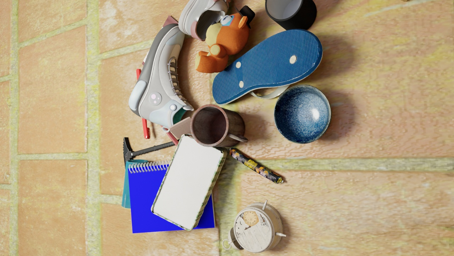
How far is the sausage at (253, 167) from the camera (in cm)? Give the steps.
Opposite edges: (228, 149), (282, 182)
Physical size across the line of sight: about 14.2 cm
Apparent size = sqrt((282 - 228)^2 + (182 - 149)^2) = 63 px
Focal length: about 330 px
Distance from the camera = focal length * physical size / apparent size = 330 * 14.2 / 63 = 74.4 cm
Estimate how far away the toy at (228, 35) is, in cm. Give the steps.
Opposite edges: (251, 9), (196, 70)
Physical size across the line of sight: about 18.4 cm
Apparent size = sqrt((251 - 196)^2 + (70 - 9)^2) = 82 px
Distance from the camera = focal length * physical size / apparent size = 330 * 18.4 / 82 = 74.0 cm
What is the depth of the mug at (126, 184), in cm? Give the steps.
Opposite edges: (140, 159), (122, 206)
Physical size across the line of sight: about 13.6 cm
Apparent size = sqrt((140 - 122)^2 + (206 - 159)^2) = 50 px
Distance from the camera = focal length * physical size / apparent size = 330 * 13.6 / 50 = 89.8 cm
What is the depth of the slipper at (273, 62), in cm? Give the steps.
Opposite edges: (216, 103), (317, 37)
Physical size across the line of sight: about 26.0 cm
Apparent size = sqrt((317 - 216)^2 + (103 - 37)^2) = 121 px
Distance from the camera = focal length * physical size / apparent size = 330 * 26.0 / 121 = 70.9 cm
